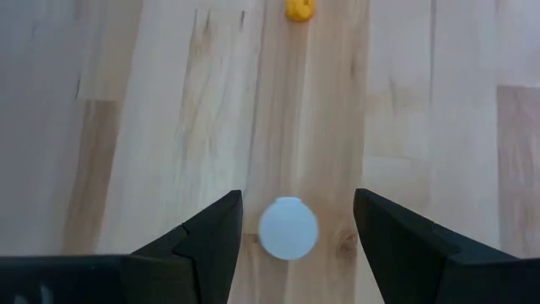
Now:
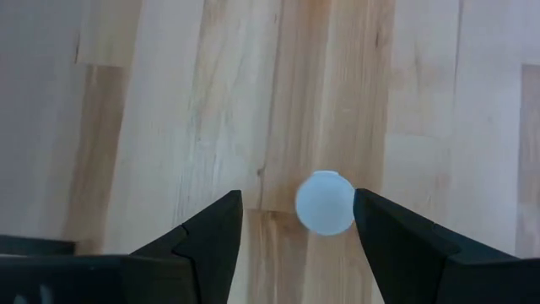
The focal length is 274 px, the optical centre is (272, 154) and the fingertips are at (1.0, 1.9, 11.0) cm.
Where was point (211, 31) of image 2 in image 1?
[197, 65]
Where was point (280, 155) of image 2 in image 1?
[261, 180]
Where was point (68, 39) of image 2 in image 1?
[70, 77]
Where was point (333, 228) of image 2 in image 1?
[295, 253]
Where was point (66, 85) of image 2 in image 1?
[66, 119]
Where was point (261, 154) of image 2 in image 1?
[242, 178]
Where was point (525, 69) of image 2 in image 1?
[500, 90]
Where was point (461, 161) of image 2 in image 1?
[441, 180]
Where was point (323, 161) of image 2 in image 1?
[301, 186]
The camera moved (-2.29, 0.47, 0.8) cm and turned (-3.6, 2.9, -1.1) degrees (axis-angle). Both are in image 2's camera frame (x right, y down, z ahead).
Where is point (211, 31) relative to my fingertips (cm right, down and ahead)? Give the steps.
Match in image 1: (197, 65)
Lens distortion: small
Without the rotation = (197, 65) rotated by (3.6, -2.9, 1.1) degrees = (182, 42)
Disparity in x = 182 - 211 = -29 px
Pixels from centre = 182 - 272 = -90 px
Depth = (focal length * move right - pixels from centre * move ahead) / disparity = (274 * (-2.29) - (-90) * 0.8) / (-29) = (-627.46 - (-72)) / (-29) = -555.46 / (-29) = 19.2 cm
Right of the camera = (x - centre x) * depth / focal length = (211 - 272) * 19.2 / 274 = -4.3 cm
Down from the camera = (y - centre y) * depth / focal length = (31 - 154) * 19.2 / 274 = -8.6 cm
From the fingertips = (right, down, depth) - fingertips = (-4.3, -8.6, 19.2) - (1.0, 1.9, 11.0) = (-5.3, -10.5, 8.2) cm
Between the fingers? no
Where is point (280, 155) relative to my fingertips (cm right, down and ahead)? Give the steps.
Match in image 1: (261, 180)
Lens distortion: small
Without the rotation = (261, 180) rotated by (3.6, -2.9, 1.1) degrees = (247, 162)
Disparity in x = 247 - 280 = -33 px
Pixels from centre = 247 - 272 = -25 px
Depth = (focal length * move right - pixels from centre * move ahead) / disparity = (274 * (-2.29) - (-25) * 0.8) / (-33) = (-627.46 - (-20)) / (-33) = -607.46 / (-33) = 18.4 cm
Right of the camera = (x - centre x) * depth / focal length = (280 - 272) * 18.4 / 274 = 0.5 cm
Down from the camera = (y - centre y) * depth / focal length = (155 - 154) * 18.4 / 274 = 0.1 cm
From the fingertips = (right, down, depth) - fingertips = (0.5, 0.1, 18.4) - (1.0, 1.9, 11.0) = (-0.5, -1.8, 7.4) cm
Between the fingers? no
